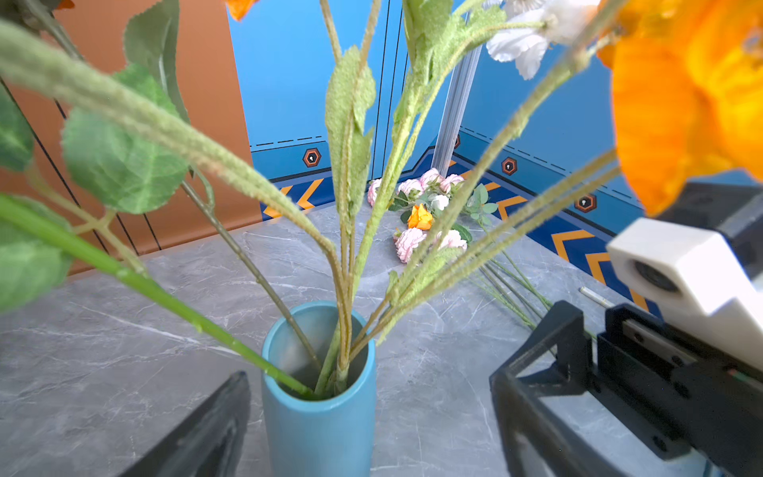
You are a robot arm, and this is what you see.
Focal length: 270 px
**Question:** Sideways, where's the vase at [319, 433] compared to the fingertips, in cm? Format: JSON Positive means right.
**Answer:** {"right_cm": -2.9}

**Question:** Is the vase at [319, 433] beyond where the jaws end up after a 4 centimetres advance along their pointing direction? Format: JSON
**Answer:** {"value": false}

